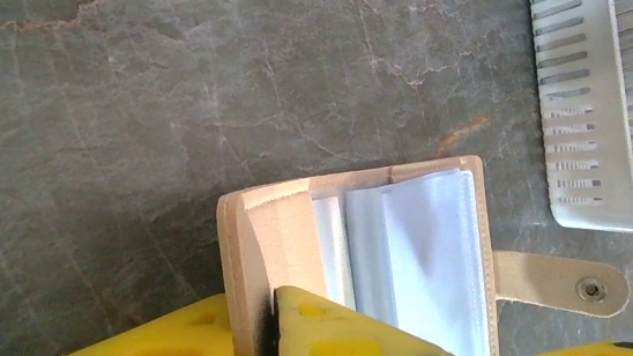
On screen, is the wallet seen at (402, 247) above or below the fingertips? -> above
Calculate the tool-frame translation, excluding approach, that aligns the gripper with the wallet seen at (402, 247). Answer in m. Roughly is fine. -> 0.05m to the right, then 0.02m down
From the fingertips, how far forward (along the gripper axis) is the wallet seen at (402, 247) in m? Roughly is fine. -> 0.05m
